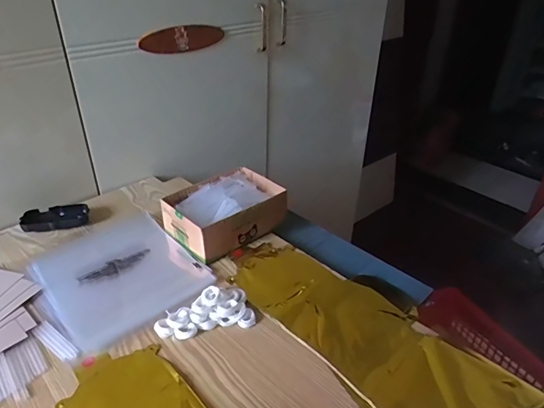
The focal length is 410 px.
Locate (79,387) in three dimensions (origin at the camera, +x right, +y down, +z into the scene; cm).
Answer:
(-22.3, 21.2, 46.7)

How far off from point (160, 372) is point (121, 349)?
2.69 inches

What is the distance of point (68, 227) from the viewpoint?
2.372ft

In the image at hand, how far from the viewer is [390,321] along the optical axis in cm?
57.5

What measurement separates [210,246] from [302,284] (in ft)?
0.499

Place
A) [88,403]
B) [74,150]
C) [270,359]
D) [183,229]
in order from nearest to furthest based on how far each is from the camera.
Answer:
[88,403] < [270,359] < [183,229] < [74,150]

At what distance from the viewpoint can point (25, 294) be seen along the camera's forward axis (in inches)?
22.97

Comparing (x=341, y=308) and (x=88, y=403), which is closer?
(x=88, y=403)

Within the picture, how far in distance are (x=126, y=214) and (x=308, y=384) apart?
18.26 inches

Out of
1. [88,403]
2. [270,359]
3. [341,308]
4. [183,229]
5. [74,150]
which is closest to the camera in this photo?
[88,403]

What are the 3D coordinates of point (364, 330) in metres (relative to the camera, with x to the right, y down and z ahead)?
(0.124, 0.170, 0.558)

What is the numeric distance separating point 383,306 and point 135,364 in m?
0.347

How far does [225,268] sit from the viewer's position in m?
0.648

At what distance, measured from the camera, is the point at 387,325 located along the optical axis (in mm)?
566

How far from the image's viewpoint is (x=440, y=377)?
1.639ft

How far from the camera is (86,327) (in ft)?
1.769

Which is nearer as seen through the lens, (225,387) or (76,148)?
(225,387)

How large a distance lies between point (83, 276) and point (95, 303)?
0.064 metres

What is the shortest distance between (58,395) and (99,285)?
0.177 metres

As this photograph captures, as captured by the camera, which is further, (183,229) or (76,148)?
(76,148)

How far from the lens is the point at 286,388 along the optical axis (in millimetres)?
478

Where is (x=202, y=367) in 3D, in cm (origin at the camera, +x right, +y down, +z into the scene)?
(-8.5, 19.9, 49.7)

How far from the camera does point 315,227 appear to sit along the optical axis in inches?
30.21
